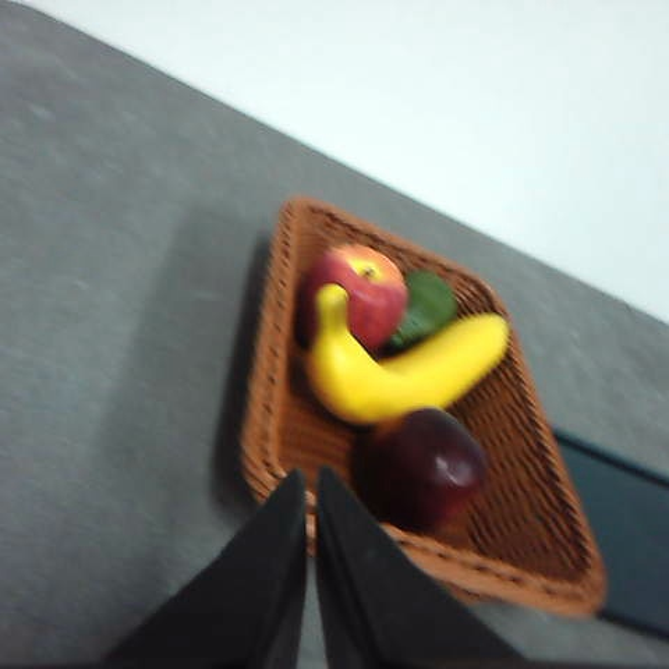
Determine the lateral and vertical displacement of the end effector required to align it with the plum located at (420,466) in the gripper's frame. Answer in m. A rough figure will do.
Right: 0.05 meters and down: 0.10 meters
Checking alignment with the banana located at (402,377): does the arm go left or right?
Right
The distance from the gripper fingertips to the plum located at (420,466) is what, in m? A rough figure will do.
0.20 meters
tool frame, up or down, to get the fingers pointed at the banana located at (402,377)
Down
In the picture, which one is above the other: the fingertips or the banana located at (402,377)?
The banana located at (402,377)
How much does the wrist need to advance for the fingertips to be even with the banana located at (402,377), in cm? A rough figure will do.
24 centimeters
